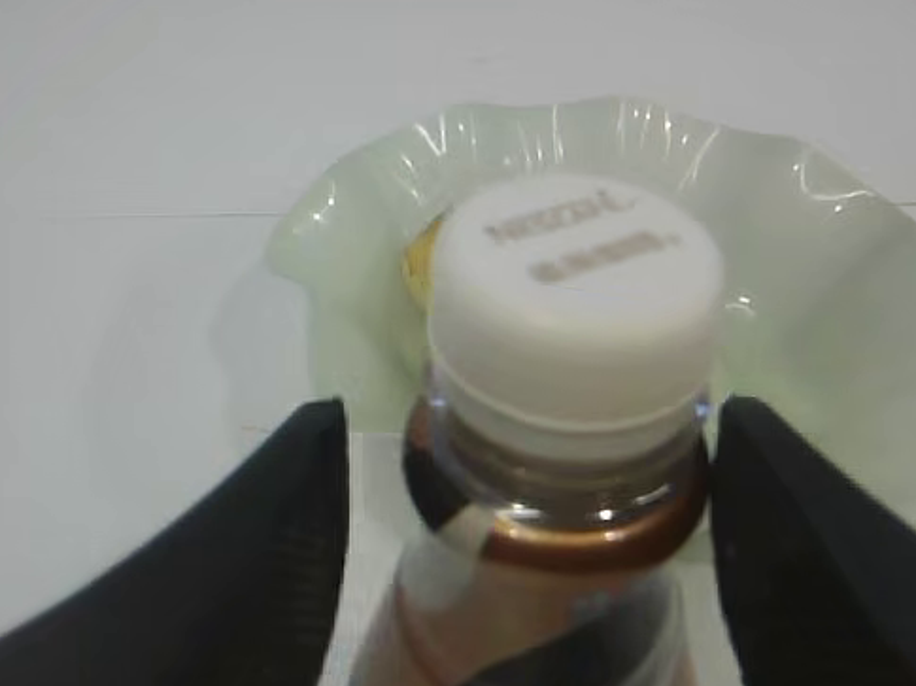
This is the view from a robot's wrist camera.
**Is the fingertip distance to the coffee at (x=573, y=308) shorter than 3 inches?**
yep

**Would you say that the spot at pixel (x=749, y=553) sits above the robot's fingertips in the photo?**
nope

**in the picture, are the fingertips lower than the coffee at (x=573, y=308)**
yep

